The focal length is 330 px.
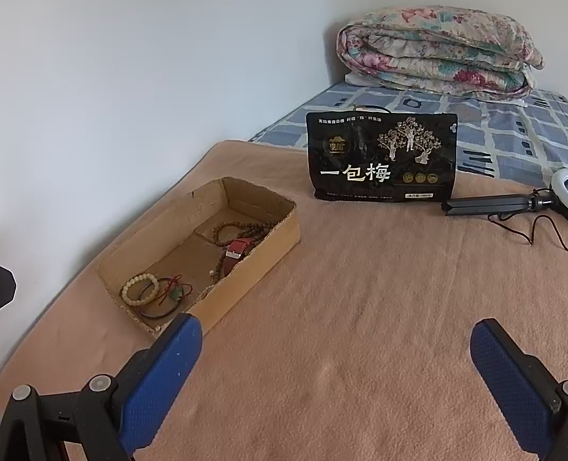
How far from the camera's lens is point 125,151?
547mm

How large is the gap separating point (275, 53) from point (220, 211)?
563 millimetres

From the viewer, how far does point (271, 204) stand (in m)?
0.486

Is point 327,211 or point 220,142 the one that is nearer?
point 327,211

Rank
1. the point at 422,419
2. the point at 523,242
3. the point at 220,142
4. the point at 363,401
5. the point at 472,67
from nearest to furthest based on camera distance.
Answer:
the point at 422,419
the point at 363,401
the point at 523,242
the point at 220,142
the point at 472,67

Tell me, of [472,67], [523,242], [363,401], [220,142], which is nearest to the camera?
[363,401]

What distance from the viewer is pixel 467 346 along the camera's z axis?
0.967ft

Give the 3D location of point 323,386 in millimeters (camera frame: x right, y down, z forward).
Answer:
(35, 157, 298)

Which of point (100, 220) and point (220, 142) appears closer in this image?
point (100, 220)

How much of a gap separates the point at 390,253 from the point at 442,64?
34.72 inches

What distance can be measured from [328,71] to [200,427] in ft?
3.942

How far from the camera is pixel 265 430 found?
271 millimetres

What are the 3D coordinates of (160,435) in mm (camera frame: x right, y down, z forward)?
(-138, 214, 275)

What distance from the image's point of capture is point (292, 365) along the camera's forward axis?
0.324 m

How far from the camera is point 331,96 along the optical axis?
105.9 centimetres

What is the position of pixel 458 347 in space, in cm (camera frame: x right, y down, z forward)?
(18.3, 13.0, 29.7)

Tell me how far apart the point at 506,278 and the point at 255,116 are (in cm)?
73.1

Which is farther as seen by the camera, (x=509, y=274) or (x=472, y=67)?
(x=472, y=67)

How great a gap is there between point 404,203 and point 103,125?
21.27 inches

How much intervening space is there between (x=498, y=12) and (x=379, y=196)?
131.0 cm

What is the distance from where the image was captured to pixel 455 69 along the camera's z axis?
909mm

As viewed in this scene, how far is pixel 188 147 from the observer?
68.1 cm

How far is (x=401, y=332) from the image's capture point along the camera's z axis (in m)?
0.330
